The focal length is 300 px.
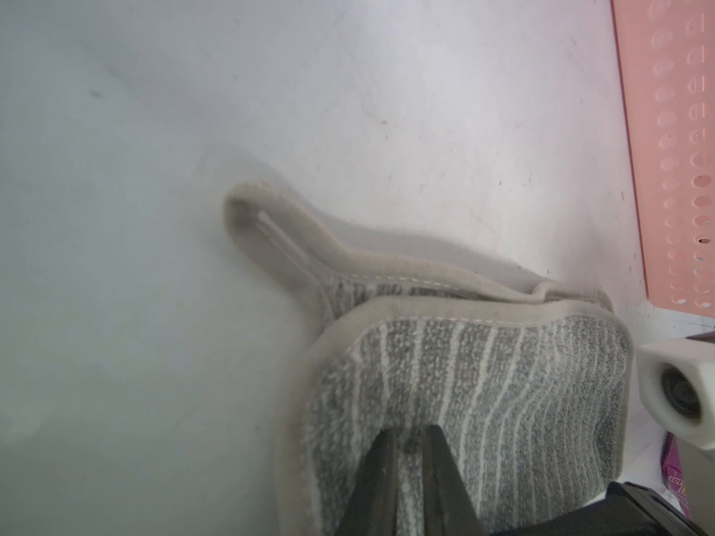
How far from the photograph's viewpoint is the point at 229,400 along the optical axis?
2.86 inches

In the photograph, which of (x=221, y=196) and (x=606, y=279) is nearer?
(x=221, y=196)

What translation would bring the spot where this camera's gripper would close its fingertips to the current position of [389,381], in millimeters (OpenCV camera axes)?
(-1, -20, -10)

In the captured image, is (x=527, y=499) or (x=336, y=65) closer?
(x=336, y=65)

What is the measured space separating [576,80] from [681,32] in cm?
6.5

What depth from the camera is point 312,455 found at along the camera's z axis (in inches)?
3.02

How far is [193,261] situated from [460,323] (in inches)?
2.91

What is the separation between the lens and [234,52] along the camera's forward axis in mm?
66

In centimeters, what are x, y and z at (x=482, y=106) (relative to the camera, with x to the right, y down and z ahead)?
(4.7, -5.6, 10.7)

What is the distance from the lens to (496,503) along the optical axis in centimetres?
11.4

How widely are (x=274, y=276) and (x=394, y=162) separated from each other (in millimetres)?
47

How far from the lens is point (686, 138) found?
161 mm

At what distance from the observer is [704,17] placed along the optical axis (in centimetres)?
13.3

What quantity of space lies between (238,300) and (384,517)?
5.4cm

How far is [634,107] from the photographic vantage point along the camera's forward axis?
0.567ft

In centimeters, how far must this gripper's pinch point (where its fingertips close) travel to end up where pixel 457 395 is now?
2.5

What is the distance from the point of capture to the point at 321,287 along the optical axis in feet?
0.253

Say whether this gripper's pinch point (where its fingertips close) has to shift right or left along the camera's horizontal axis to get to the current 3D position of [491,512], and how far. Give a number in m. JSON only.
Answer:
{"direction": "right", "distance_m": 0.042}

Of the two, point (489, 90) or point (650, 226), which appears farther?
point (650, 226)

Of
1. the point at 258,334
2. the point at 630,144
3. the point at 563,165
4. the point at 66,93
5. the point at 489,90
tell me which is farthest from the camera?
the point at 630,144

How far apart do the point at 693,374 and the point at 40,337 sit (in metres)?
0.171

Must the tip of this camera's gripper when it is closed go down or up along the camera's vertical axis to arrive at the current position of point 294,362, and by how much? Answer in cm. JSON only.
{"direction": "up", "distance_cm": 2.7}

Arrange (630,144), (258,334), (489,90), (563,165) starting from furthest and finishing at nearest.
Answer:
(630,144) > (563,165) > (489,90) > (258,334)

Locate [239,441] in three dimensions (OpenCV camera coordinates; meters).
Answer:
(-0.027, 0.039, 0.075)

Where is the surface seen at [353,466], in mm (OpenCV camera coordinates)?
(-1, 50, 81)

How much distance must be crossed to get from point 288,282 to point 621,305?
0.266 m

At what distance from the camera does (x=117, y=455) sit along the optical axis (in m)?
0.063
